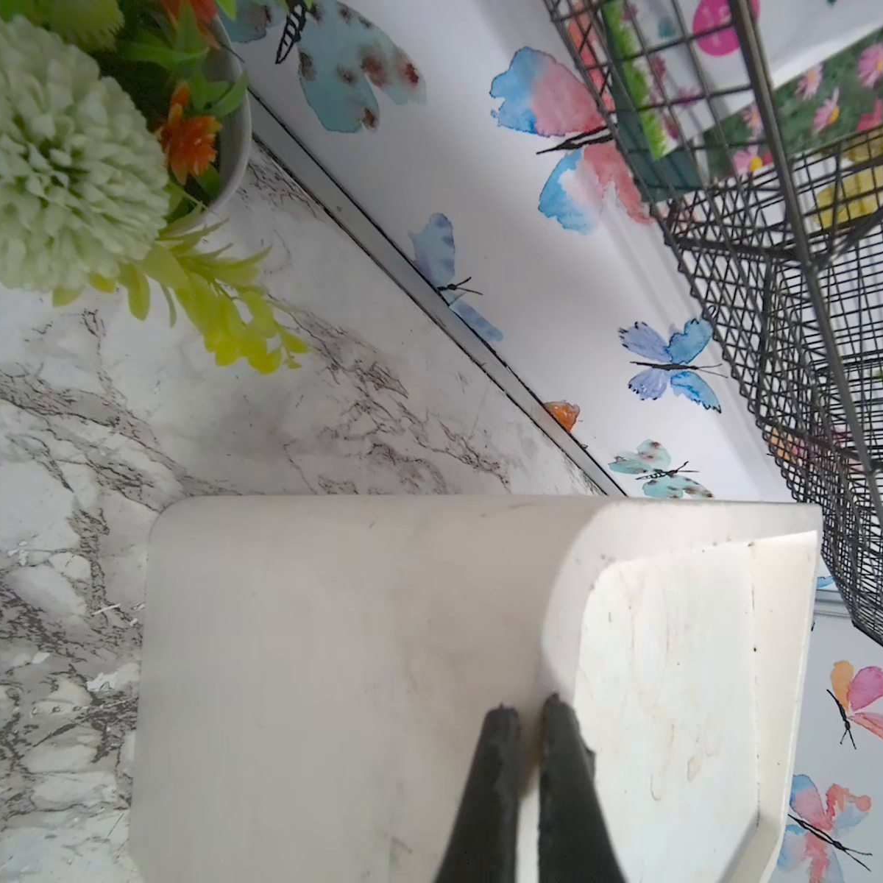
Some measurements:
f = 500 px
how do i move the hand so it points straight at the potted plant, left/right and up/down
Answer in a sentence. -> You'd go 4.6 inches to the left and 3.9 inches up.
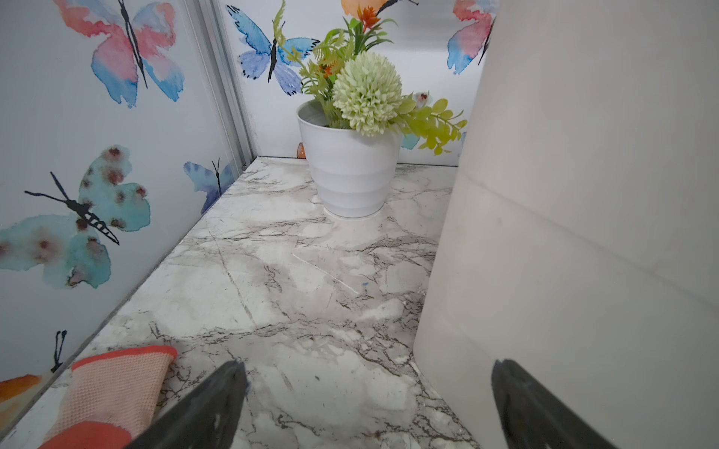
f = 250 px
how do i move the hand so it points straight at the potted fake plant, left/right and up/down
Answer in a sentence. -> You'd go 0.2 inches to the left and 2.7 inches up.
